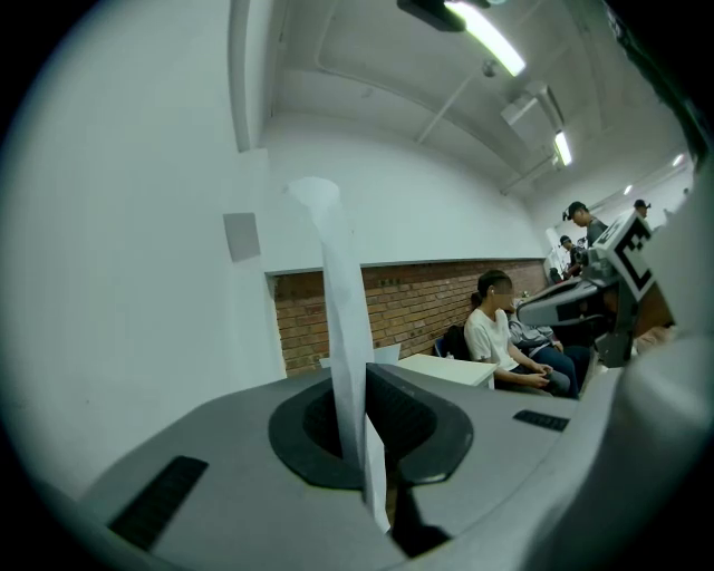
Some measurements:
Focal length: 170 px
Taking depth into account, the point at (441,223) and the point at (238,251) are one hundred forty-seven centimetres apart.
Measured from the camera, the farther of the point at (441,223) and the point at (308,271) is the point at (441,223).
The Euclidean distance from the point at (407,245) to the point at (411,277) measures twenty-five centimetres.
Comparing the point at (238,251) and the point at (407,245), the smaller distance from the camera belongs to the point at (238,251).
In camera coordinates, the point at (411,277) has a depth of one hundred twenty-seven centimetres.
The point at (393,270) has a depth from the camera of one hundred twenty-three centimetres.
